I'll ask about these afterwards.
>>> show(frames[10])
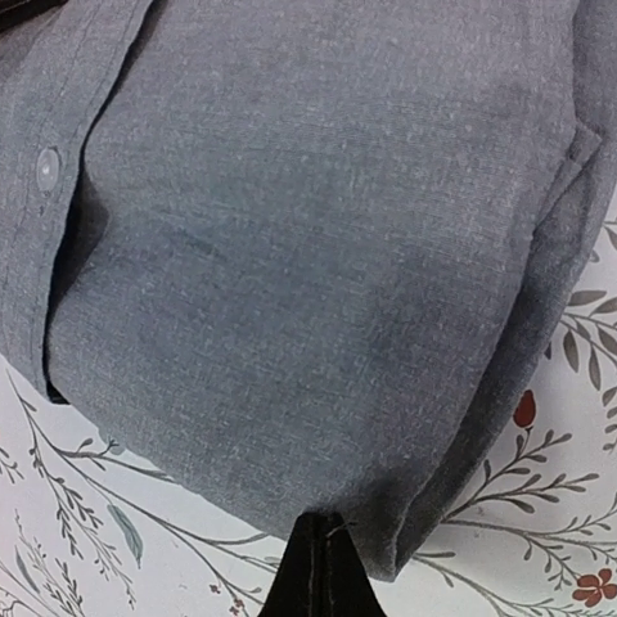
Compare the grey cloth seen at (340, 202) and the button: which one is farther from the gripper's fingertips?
The button
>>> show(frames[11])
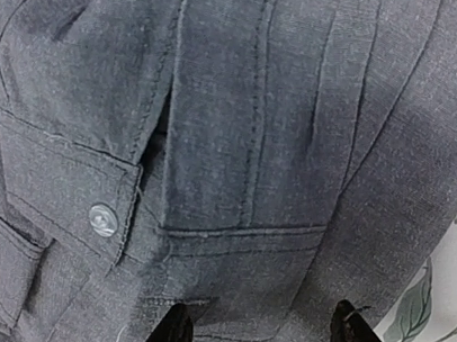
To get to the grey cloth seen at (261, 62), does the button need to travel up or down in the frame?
Up
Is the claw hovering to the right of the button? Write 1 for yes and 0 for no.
1
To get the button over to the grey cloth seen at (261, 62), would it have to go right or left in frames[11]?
Right
